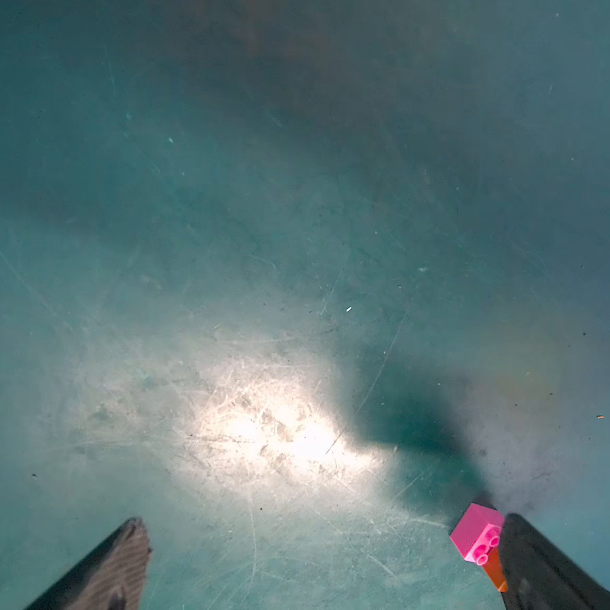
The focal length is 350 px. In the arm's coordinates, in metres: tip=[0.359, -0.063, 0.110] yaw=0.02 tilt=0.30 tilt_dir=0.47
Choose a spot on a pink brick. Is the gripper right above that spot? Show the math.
Pink brick: at (477, 530)
Spot straight below the gripper: (276, 350)
Error right in the picture ≈ 0.138 m
Error up in the picture ≈ -0.151 m
Picture right, in the arm's axes = (cos(yaw), sin(yaw)) = (cos(0.02), sin(0.02)) = (1.000, 0.020)
Picture up, in the arm's axes = (-sin(yaw), cos(yaw)) = (-0.020, 1.000)
Move = error right × picture right + error up × picture up = 0.138 × (1.000, 0.020) + (-0.151) × (-0.020, 1.000) = (0.141, -0.148) m
Goal = tip + move = (0.359, -0.063) + (0.141, -0.148) = (0.500, -0.211) m
Distance to move = √(0.141² + (-0.148)²) = 0.204 m
Lined up (within 0.02 m)? 0.204 ≥ 0.02, so no
